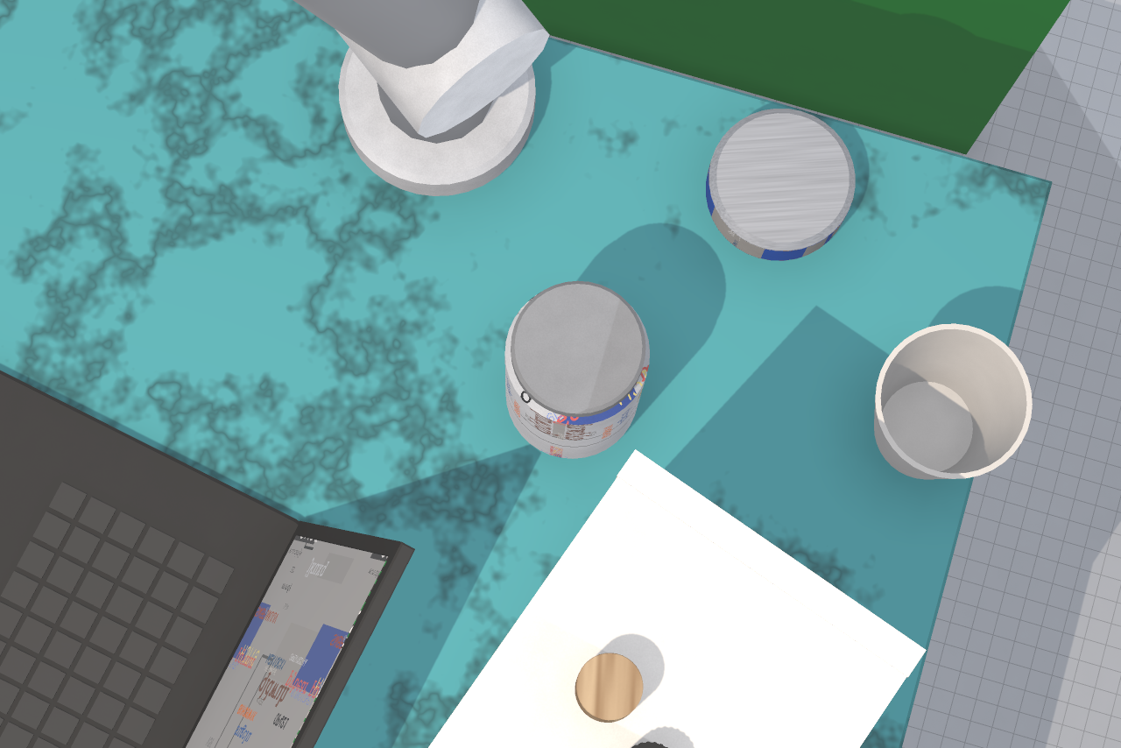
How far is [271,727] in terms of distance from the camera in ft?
4.273

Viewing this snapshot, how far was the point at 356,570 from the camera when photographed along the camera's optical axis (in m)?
1.310

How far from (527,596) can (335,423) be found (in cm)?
15.0

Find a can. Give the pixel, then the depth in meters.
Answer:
[779,184], 1.480 meters

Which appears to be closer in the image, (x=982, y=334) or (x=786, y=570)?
(x=786, y=570)

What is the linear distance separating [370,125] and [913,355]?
13.31 inches

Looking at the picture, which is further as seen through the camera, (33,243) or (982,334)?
(33,243)

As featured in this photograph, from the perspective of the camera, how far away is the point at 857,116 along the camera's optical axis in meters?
2.169

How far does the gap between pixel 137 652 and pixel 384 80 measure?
361 mm

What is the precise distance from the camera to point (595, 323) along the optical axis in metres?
1.344

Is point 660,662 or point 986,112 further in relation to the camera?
point 986,112

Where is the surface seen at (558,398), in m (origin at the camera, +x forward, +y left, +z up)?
(1.337, 0.001, -0.013)

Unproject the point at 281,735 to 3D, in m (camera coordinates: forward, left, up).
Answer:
(1.279, 0.139, -0.180)

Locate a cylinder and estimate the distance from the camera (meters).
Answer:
(609, 688), 1.128 meters

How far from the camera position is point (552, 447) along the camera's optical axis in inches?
57.01

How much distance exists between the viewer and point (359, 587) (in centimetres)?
128.9

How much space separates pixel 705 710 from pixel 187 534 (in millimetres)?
419

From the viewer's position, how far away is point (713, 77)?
7.148 feet

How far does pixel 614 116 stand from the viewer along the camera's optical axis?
152.2 centimetres
